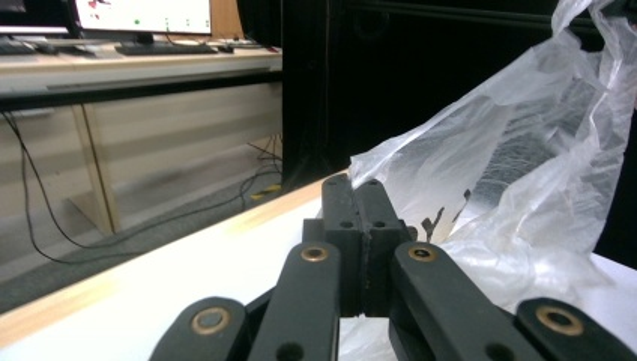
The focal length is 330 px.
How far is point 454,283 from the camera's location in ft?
0.205

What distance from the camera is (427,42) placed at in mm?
1323

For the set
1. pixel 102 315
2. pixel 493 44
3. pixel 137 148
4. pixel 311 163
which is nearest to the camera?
pixel 102 315

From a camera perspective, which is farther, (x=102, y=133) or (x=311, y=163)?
(x=311, y=163)

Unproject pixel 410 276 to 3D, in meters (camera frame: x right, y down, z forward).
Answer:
(0.019, 0.020, 0.066)

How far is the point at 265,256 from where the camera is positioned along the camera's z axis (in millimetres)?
461

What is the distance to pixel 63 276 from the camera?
4.253 ft

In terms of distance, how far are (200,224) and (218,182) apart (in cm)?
39.5

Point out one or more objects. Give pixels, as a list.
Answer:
- bag (526, 173)

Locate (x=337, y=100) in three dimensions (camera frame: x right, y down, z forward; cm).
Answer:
(10.2, -40.1, 163.7)

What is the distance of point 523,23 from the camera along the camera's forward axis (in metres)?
1.110

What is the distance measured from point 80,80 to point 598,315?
4.927 ft

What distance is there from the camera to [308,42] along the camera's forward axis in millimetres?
1422

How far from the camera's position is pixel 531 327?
54 millimetres

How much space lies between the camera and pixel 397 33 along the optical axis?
1381 millimetres

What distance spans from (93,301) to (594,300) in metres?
0.642

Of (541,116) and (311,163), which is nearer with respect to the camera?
(541,116)

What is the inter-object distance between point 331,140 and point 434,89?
590 millimetres
